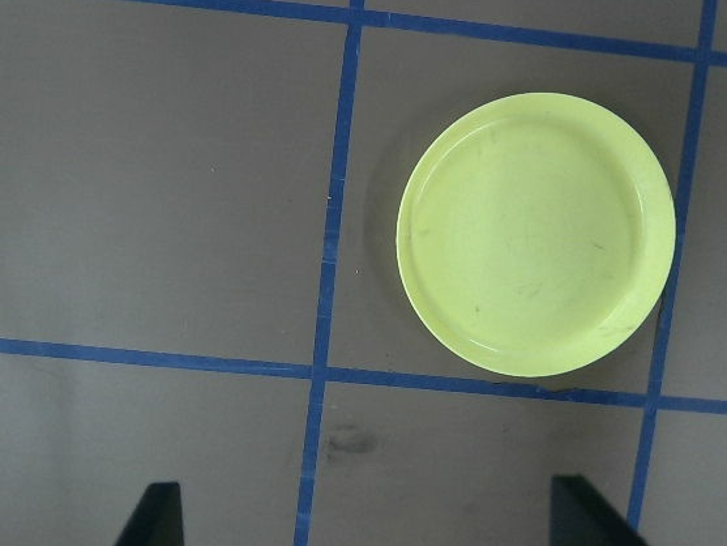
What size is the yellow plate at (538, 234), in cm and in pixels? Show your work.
Physical size: about 18.5 cm
Opposite edges: (535, 93), (535, 376)
Size in the image = 376 - 93 = 283 px
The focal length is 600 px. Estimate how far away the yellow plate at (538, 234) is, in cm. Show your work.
Distance from the camera = focal length * physical size / size in the image = 600 * 18.5 / 283 = 39.2 cm
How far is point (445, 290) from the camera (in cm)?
40.5
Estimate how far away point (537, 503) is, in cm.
42.9
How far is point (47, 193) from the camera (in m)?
0.394
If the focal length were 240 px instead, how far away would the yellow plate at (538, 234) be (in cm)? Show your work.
Distance from the camera = focal length * physical size / size in the image = 240 * 18.5 / 283 = 15.7 cm
